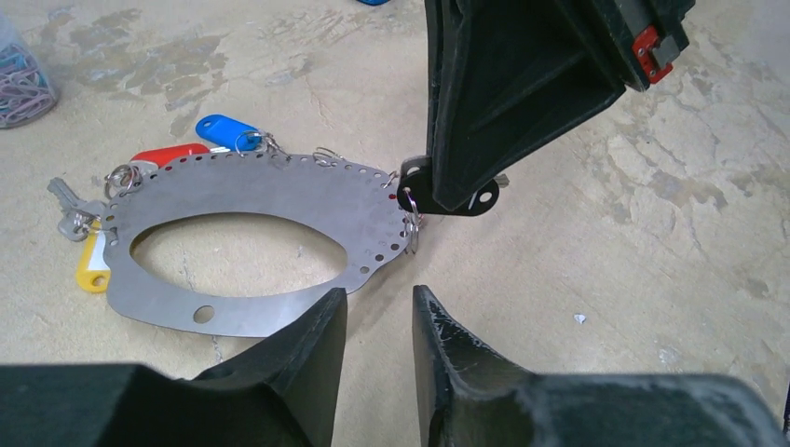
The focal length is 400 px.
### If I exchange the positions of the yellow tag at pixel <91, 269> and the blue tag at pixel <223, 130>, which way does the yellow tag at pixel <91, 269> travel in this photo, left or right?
right

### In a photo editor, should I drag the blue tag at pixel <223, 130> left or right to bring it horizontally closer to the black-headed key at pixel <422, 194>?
right

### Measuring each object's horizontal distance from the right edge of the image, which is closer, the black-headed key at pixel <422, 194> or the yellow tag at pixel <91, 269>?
the black-headed key

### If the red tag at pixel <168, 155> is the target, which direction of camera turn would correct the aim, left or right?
left

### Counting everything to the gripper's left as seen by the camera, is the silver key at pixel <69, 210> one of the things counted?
yes

